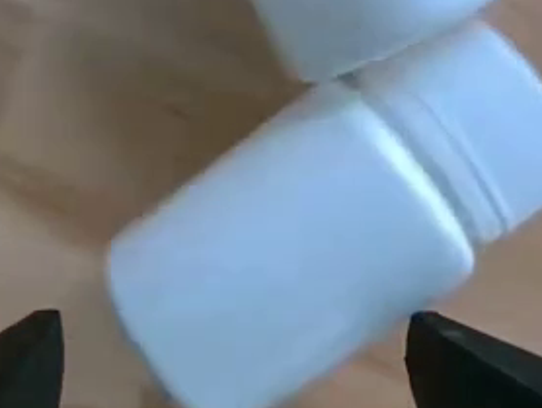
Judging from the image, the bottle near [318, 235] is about 72 millimeters long.
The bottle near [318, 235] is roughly 37 millimeters across.
